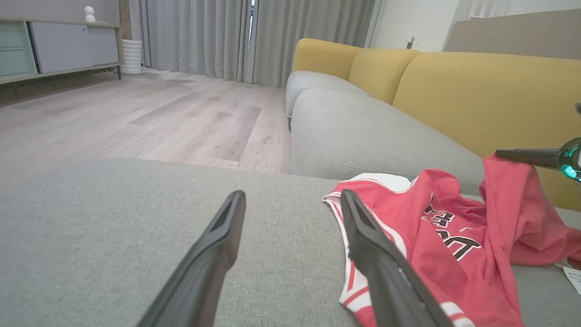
**Question:** Need depth of pixel (x=228, y=15) from the camera. A rough figure will do.
**Answer:** About 3.2 m

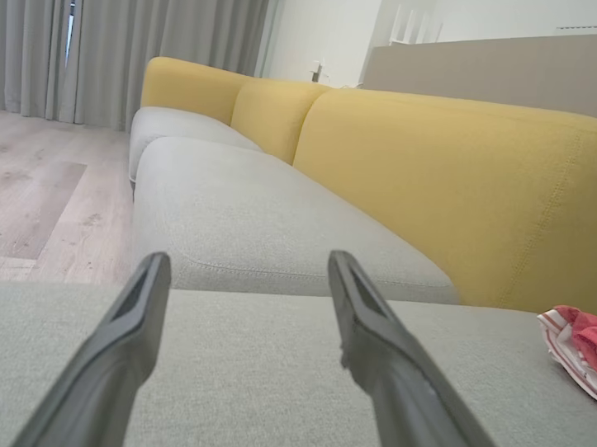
**Question:** Need depth of pixel (x=194, y=223) from the camera. A rough figure will do.
**Answer:** About 0.7 m

